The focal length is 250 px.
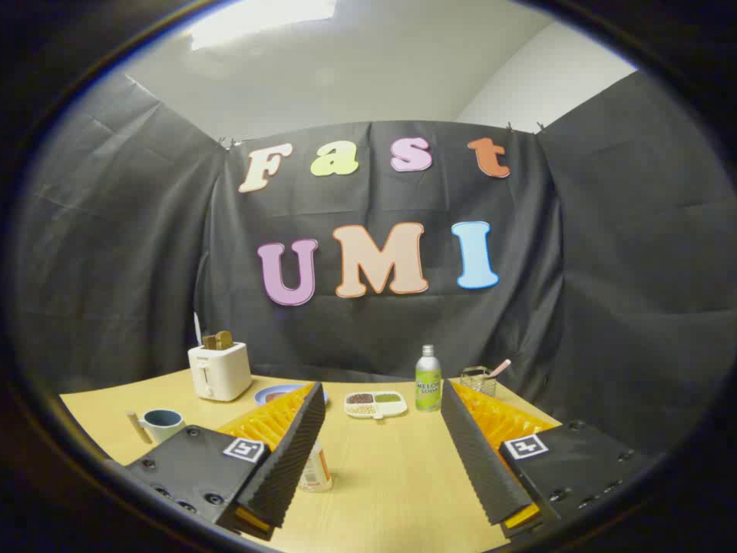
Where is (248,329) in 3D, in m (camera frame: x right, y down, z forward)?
(-0.568, 0.274, 1.065)

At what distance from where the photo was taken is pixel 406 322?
0.921 metres

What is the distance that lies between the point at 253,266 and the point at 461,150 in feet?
3.838

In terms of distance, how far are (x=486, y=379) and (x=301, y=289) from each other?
2.622 feet

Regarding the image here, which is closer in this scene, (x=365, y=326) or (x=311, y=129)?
(x=365, y=326)

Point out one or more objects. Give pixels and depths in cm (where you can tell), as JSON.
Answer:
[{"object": "grey-blue cup", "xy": [163, 422]}, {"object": "small white divided dish", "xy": [376, 403], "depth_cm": 56.9}, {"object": "bottle", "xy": [428, 379], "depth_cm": 51.6}, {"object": "wire basket", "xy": [479, 380]}, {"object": "small clear container", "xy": [317, 471]}, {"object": "blue plate", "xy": [270, 394]}]

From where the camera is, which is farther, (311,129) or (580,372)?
(311,129)

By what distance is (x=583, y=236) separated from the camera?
0.650 metres

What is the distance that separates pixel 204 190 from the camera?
121.6 centimetres

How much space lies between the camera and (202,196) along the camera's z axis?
1.200m

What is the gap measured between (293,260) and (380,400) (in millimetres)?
747

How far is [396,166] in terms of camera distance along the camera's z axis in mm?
1050

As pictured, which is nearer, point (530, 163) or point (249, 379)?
point (249, 379)

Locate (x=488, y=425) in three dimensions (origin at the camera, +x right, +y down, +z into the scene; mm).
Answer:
(52, 75, 83)

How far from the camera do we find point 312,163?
3.810ft

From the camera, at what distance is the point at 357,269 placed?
990 mm

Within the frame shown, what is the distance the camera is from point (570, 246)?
72.1 centimetres

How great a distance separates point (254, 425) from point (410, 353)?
0.880 m
